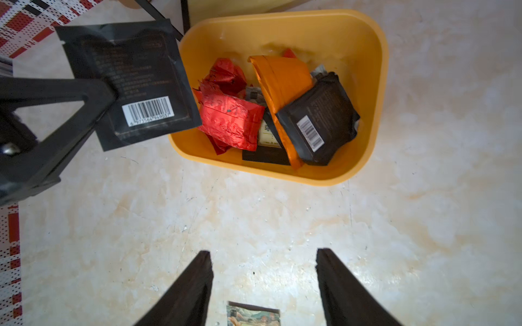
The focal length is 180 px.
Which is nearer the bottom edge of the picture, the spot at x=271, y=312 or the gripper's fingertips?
the spot at x=271, y=312
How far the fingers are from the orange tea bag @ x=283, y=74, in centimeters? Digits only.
18.3
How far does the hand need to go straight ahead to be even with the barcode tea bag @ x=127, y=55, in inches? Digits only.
4.1
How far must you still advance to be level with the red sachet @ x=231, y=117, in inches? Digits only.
6.0
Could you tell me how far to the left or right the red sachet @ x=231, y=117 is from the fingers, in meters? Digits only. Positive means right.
-0.038
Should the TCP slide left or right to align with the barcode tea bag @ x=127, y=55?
left
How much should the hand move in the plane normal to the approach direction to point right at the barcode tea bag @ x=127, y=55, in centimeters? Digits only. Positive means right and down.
(-11.0, -9.4)
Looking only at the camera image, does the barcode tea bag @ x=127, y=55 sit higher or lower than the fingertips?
higher
